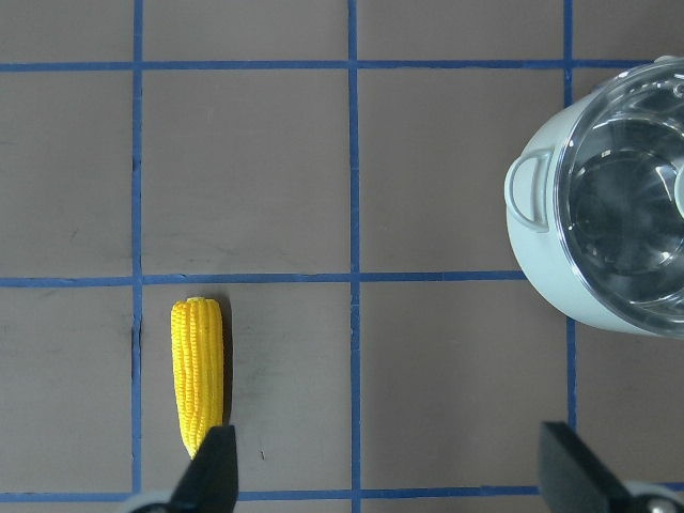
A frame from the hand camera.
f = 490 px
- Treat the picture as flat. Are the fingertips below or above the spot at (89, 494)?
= above
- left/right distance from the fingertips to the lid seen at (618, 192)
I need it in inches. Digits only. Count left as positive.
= -10.4
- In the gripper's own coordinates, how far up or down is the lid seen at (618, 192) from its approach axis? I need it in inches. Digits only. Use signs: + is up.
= 3.4
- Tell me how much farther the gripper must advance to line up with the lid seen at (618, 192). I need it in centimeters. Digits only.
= 35.1
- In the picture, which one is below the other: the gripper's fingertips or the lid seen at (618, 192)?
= the gripper's fingertips
